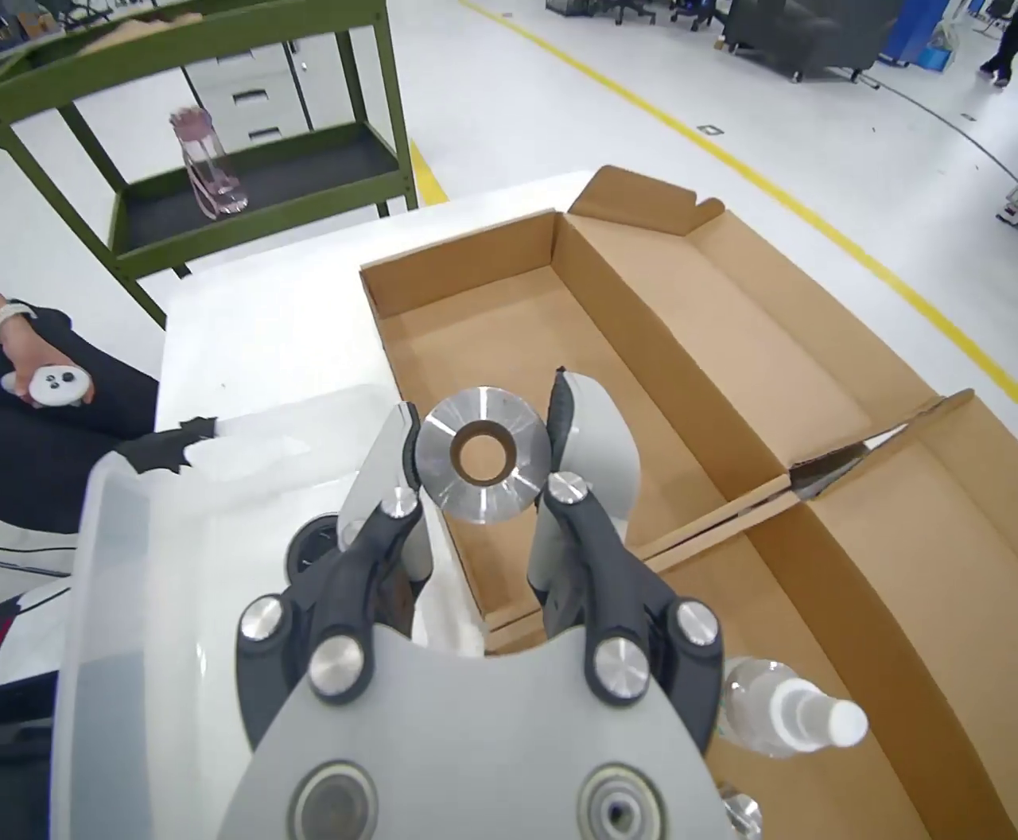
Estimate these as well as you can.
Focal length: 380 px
The span of the disc at (x=479, y=506) from edge to edge is 1.6 inches.
In camera coordinates, the disc at (x=479, y=506) has a depth of 4.2 inches.
